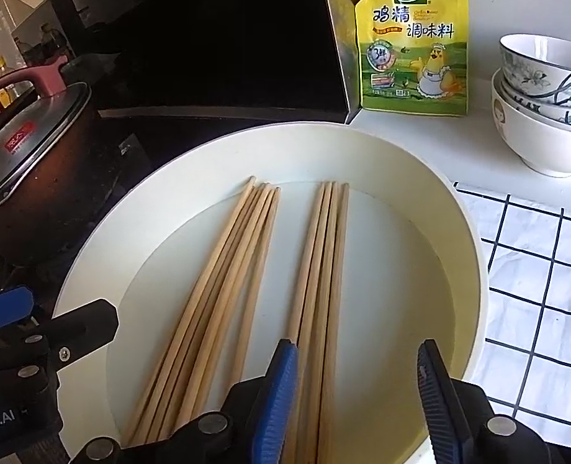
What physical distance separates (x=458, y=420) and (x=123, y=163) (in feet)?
1.316

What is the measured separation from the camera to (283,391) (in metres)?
0.095

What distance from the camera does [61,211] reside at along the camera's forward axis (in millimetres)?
306

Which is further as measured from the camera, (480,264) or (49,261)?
(49,261)

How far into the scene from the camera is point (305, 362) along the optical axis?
220mm

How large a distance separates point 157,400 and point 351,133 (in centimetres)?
23.0

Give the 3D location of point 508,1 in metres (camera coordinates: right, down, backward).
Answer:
(0.204, -0.238, -0.280)

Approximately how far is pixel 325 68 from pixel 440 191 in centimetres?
23.1

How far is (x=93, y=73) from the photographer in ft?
2.086

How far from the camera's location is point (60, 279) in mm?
344

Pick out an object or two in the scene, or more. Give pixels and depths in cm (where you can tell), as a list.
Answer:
- yellow seasoning pouch [414, 40]: 35.7 cm
- round cream plate [473, 264]: 17.8 cm
- lidded pot [26, 171]

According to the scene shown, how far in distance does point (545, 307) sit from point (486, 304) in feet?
0.354

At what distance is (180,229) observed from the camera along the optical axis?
33.7cm

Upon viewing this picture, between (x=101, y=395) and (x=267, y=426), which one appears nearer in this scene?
(x=267, y=426)

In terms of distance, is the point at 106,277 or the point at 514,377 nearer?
the point at 514,377

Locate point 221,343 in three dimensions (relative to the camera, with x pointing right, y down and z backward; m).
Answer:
(-0.044, 0.074, -0.247)

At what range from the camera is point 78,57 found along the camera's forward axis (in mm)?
989

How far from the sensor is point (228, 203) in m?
0.339
